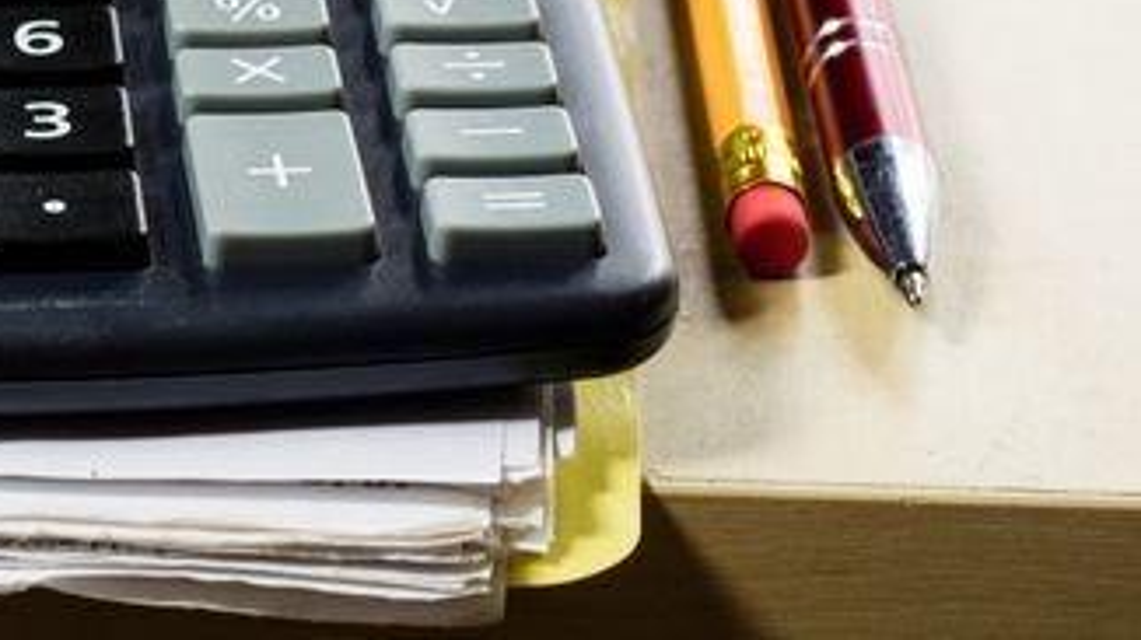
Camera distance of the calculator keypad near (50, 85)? Its depth is about 17.8 inches.
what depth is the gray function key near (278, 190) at The camera is 17.2 inches from the gray function key near (278, 190).
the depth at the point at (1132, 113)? Around 19.0 inches.
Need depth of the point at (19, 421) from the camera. Roughly 17.1 inches from the viewpoint.
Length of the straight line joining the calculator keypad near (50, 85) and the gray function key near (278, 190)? Just about 1.2 inches.
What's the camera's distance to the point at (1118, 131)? Around 18.9 inches.
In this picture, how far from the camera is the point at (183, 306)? Maybe 17.0 inches.
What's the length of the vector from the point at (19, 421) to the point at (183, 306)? That's roughly 0.8 inches.
